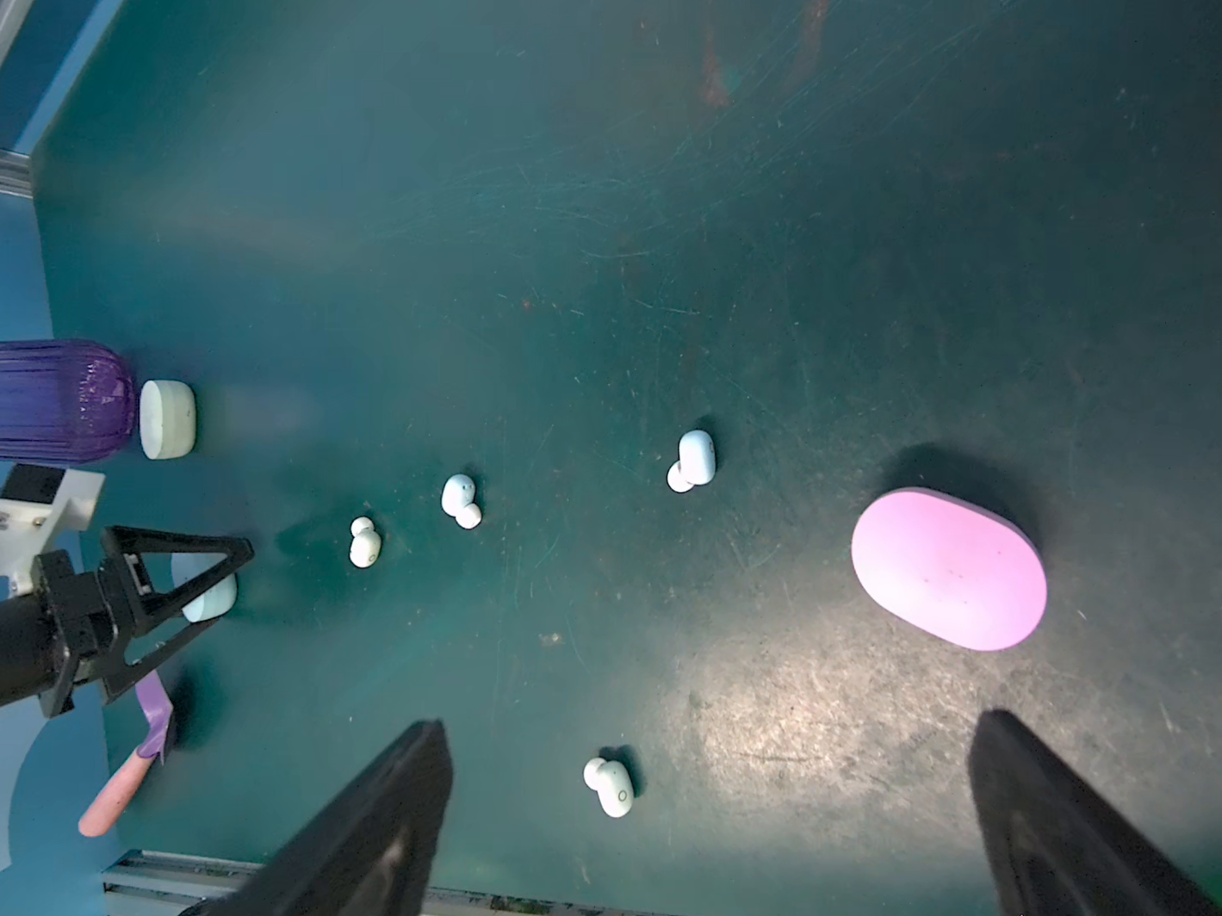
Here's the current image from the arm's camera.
Query: Is the pink case at column 947, row 569's width bigger than 0.09 m?
1. Yes
2. No
Result: 2.
Query: How much distance separates the camera from the pink case at column 947, row 569?
1. 0.058 m
2. 0.103 m
3. 0.182 m
4. 0.033 m
Result: 3.
Query: What's the 3D distance the white case at column 168, row 418 to the pink case at column 947, row 569?
1. 0.352 m
2. 1.487 m
3. 0.569 m
4. 0.920 m
Result: 3.
Query: What depth would a depth sensor at the camera report for the white case at column 168, row 418?
1. 0.662 m
2. 0.319 m
3. 0.459 m
Result: 3.
